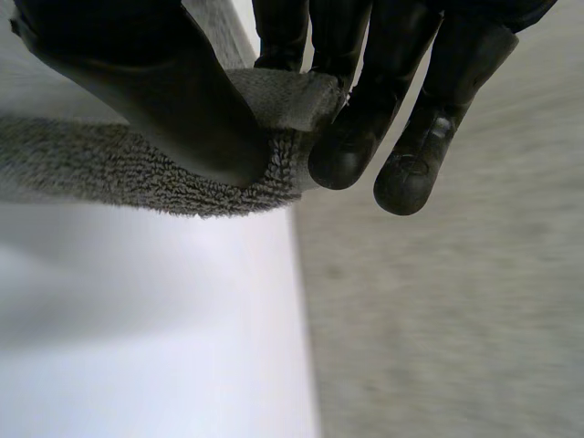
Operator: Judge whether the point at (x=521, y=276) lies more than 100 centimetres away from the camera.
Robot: no
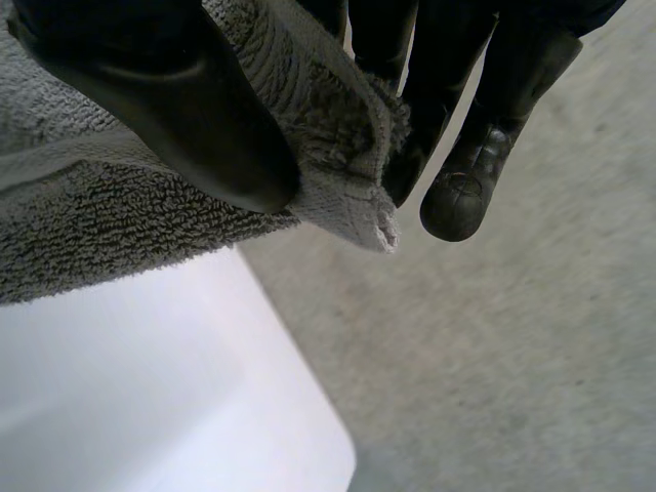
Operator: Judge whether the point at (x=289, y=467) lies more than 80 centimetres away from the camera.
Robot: no
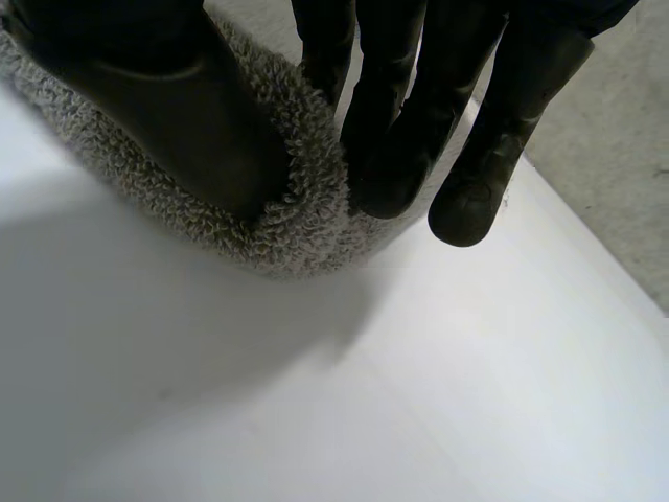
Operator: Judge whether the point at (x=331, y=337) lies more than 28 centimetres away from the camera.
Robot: no
